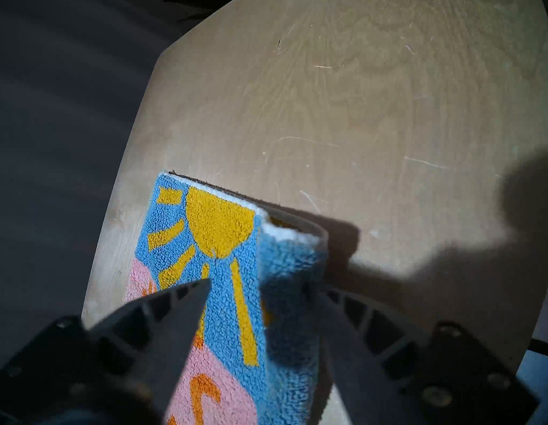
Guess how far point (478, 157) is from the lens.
about 4.0 inches
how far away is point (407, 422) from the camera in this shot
about 1.8 inches
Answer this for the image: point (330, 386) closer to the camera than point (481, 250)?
no
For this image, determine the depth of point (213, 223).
about 7.9 inches
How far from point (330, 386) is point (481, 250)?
about 3.6 inches
